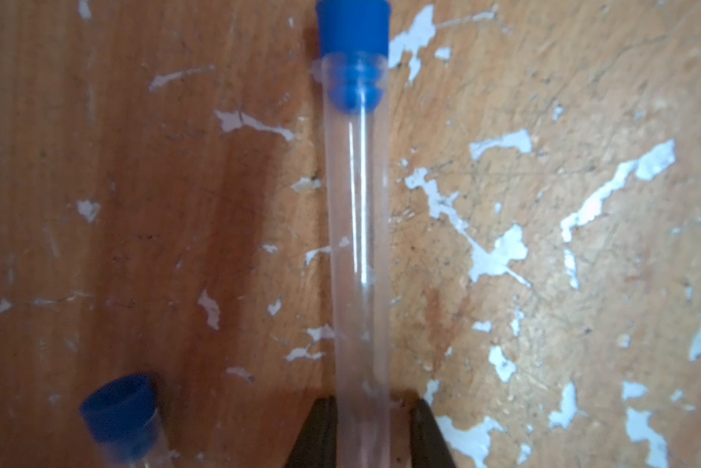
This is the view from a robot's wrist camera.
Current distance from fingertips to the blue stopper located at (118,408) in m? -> 0.072 meters
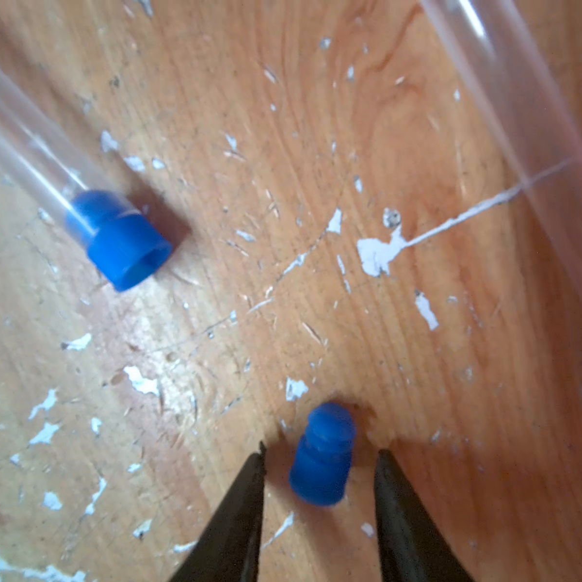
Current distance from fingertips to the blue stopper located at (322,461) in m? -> 0.012 meters
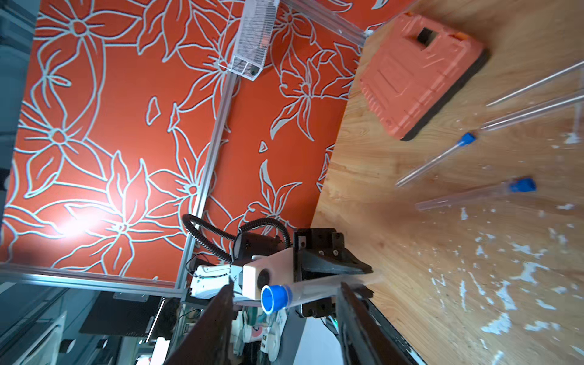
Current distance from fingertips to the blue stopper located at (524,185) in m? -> 0.349 meters
